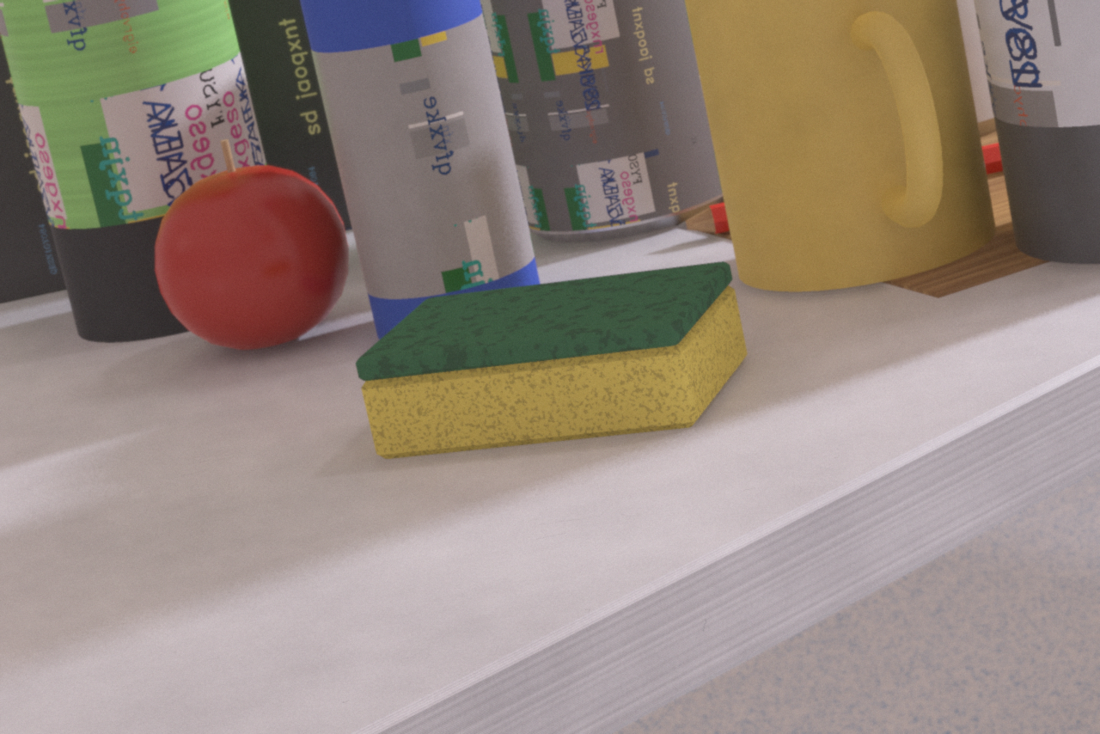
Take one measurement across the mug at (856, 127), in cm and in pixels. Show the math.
Physical span ≈ 7.7 cm
Opposite edges: (715, 152), (974, 108)
Apparent span = √((974 − 715)² + (152 − 108)²) = 263 px
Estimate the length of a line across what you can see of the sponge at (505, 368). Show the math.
Physical span ≈ 10.5 cm
Opposite edges: (362, 386), (744, 339)
Apparent span = √((744 − 362)² + (386 − 339)²) = 385 px
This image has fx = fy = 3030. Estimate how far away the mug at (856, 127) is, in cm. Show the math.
Depth = focal length × physical span / apparent span = 3030 × 7.7 / 263 = 88.7 cm
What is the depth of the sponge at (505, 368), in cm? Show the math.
Depth = focal length × physical span / apparent span = 3030 × 10.5 / 385 = 82.6 cm
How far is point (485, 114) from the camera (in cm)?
91.7
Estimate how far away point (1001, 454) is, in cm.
75.0
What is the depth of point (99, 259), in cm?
100.6
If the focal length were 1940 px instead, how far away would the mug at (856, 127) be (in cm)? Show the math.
Depth = focal length × physical span / apparent span = 1940 × 7.7 / 263 = 56.8 cm
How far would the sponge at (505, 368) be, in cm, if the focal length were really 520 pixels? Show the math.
Depth = focal length × physical span / apparent span = 520 × 10.5 / 385 = 14.2 cm
